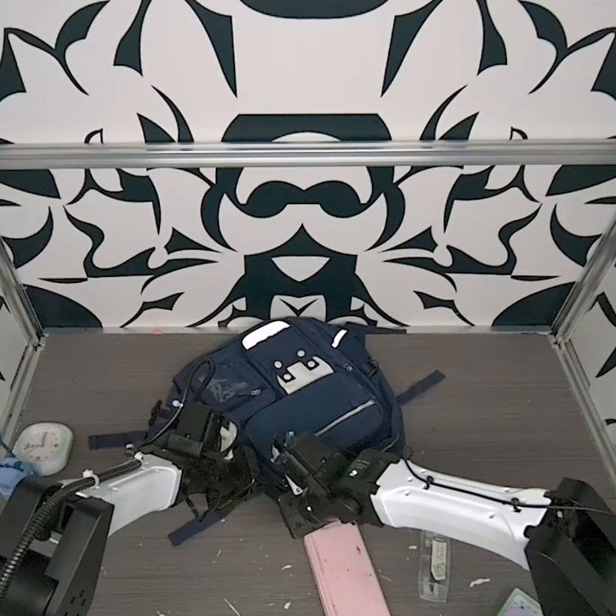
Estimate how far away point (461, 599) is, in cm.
86.8
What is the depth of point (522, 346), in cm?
125.8
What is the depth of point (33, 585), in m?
0.474
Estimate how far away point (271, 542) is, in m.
0.931
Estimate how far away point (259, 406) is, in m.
1.030
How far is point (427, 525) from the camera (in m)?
0.592
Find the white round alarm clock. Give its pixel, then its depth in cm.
(48, 446), 101.1 cm
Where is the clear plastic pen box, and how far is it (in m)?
(435, 550), 0.906 m
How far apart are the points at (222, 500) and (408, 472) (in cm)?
34.4
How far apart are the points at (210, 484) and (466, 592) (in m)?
0.441
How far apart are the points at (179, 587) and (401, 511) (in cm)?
44.0
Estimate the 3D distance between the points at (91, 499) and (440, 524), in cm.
34.8
